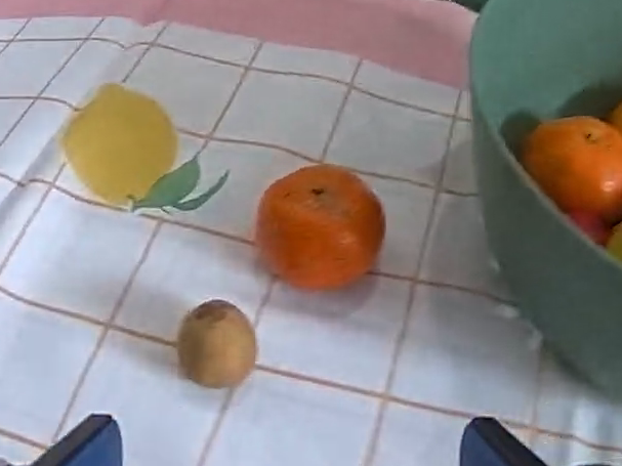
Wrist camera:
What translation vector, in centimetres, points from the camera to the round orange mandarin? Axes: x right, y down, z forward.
(0.6, -0.8, 25.1)
